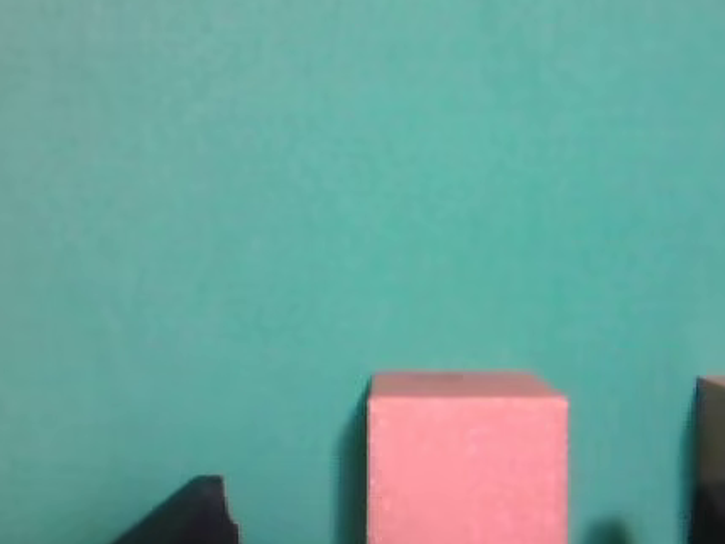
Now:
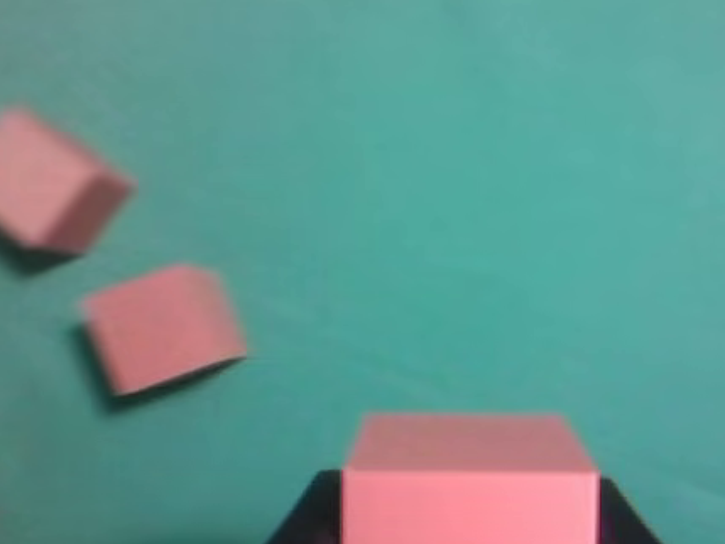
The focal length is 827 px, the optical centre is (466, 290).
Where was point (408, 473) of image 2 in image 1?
moved
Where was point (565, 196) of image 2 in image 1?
out of view
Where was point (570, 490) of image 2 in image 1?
moved
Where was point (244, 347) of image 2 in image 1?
out of view
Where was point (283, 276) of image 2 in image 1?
out of view
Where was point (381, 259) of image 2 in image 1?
out of view
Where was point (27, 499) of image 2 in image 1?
out of view
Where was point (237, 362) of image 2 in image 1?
out of view
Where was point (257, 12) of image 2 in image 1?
out of view
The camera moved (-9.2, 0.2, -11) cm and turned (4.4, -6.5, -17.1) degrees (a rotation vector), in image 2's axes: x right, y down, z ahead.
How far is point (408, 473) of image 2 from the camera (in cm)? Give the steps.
In image 1: it moved, so can't triangulate
Depth by eye ≈ 9.5 cm
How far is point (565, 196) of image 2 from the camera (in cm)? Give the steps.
In image 1: out of view, so can't triangulate
Depth by eye ≈ 26.8 cm
